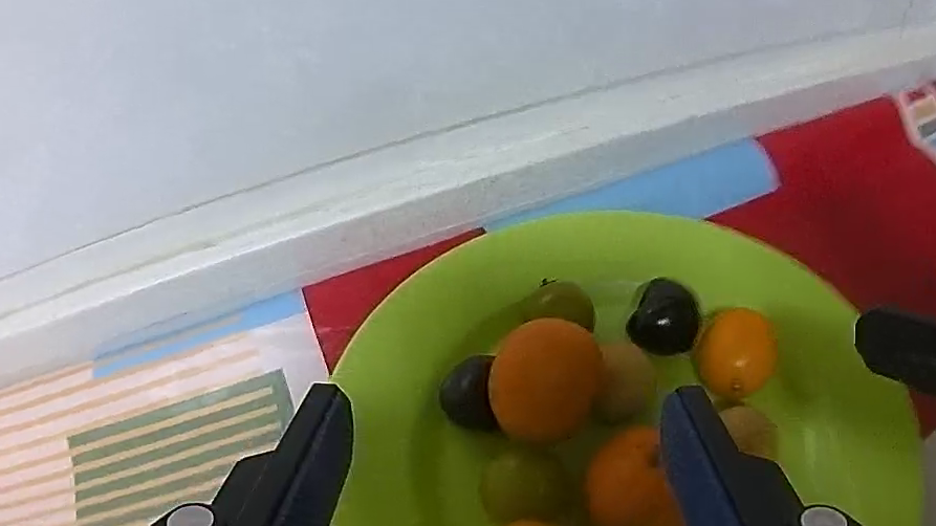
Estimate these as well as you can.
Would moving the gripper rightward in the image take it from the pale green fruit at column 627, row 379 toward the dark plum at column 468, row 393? no
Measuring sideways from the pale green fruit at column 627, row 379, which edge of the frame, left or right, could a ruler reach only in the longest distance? left
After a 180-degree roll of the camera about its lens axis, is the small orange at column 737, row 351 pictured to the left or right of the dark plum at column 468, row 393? left
